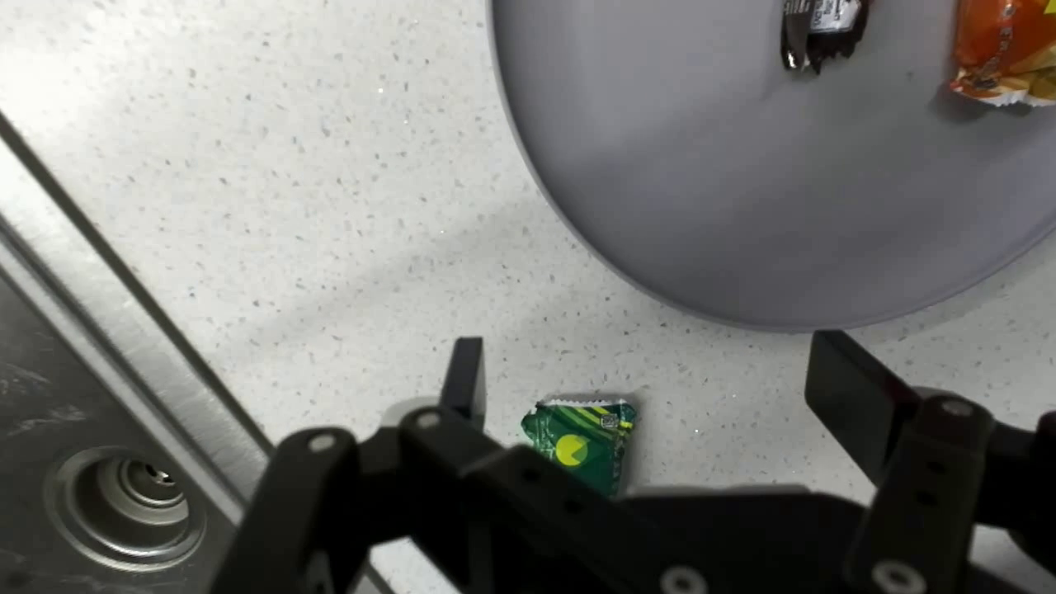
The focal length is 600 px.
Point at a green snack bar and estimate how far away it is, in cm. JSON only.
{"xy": [577, 430], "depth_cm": 27.6}
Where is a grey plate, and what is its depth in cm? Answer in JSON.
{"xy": [801, 203], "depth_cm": 25.4}
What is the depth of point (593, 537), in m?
0.077
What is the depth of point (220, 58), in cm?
23.0
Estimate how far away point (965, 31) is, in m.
0.223
